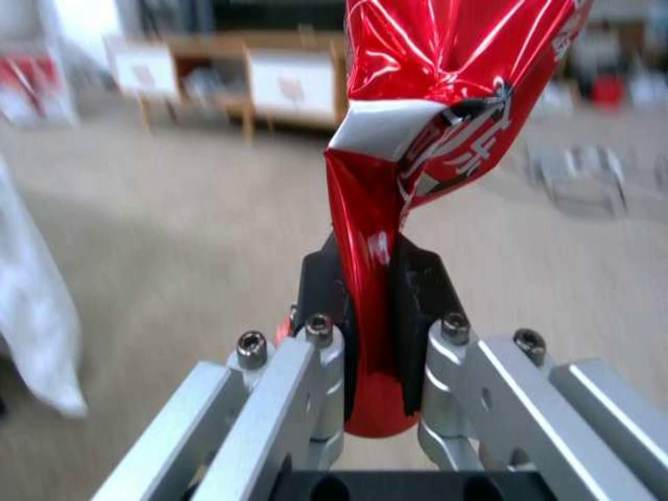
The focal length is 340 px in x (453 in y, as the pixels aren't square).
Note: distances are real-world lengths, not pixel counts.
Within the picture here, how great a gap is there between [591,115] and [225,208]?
6.336ft

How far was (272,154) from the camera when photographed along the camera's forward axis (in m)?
1.432

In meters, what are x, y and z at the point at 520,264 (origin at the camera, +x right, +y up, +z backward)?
(0.475, -0.024, -0.866)

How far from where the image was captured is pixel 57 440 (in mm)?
520

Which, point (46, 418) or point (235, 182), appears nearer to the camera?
point (46, 418)

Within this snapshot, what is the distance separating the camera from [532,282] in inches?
31.88

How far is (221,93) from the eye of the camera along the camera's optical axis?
1.883 meters

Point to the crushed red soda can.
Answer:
(446, 105)

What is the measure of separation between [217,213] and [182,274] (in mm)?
261

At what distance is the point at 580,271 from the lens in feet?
2.748

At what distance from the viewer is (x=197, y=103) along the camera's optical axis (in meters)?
1.955

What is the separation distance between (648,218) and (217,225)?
51.11 inches

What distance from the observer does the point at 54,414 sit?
1.809 ft

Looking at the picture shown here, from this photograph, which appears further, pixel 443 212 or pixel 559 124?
pixel 559 124

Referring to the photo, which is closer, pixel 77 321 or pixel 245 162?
pixel 77 321

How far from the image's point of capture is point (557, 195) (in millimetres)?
1142

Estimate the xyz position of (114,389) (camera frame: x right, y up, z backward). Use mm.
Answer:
(-385, -180, -586)

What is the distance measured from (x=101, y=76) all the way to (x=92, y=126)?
4.739 feet
